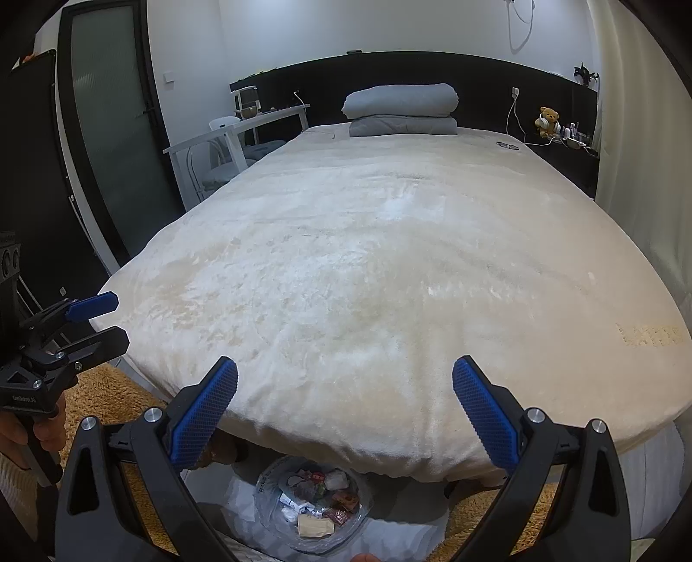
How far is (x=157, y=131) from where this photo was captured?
1.173 metres

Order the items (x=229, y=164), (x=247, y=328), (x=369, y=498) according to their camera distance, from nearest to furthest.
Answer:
(x=247, y=328)
(x=369, y=498)
(x=229, y=164)

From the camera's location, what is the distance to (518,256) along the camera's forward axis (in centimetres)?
41.0

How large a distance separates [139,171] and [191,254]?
124.4 cm

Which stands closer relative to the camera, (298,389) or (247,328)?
(298,389)

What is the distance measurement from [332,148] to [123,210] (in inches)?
49.23

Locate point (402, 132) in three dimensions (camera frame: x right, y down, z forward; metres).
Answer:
(0.340, -0.872, 1.290)

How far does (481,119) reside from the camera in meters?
1.422

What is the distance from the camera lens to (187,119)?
4.546 ft

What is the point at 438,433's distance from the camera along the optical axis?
0.778ft

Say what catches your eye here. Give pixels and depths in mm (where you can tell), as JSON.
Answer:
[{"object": "dark door", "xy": [113, 151]}, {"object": "shaggy orange rug", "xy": [100, 402]}, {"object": "large bed", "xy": [389, 259], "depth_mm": 427}]

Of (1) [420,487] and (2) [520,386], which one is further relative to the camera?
(1) [420,487]

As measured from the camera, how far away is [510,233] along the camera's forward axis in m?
0.465

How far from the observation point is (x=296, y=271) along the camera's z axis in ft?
1.457

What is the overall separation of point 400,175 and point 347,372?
585mm

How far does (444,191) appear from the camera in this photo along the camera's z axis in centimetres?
60.9

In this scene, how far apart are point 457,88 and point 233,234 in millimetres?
1810

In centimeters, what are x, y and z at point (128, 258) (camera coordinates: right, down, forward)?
(-127.3, -16.9, 119.4)
